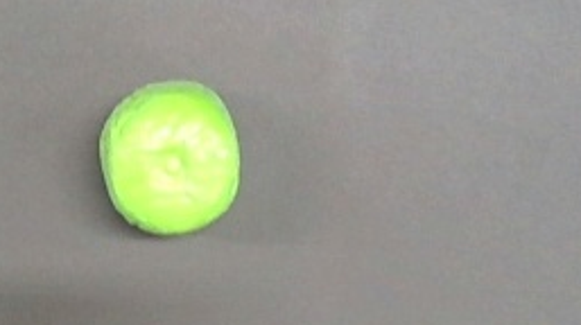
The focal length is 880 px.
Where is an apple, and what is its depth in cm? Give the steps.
Position in the image: (172, 154)
Opposite edges: (169, 82), (169, 235)
Size in the image = 235 - 82 = 153 px
True size: about 7.0 cm
Distance = focal length * true size / size in the image = 880 * 7.0 / 153 = 40.3 cm
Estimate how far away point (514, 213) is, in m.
0.464
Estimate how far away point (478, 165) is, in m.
0.459
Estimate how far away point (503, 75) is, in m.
0.453
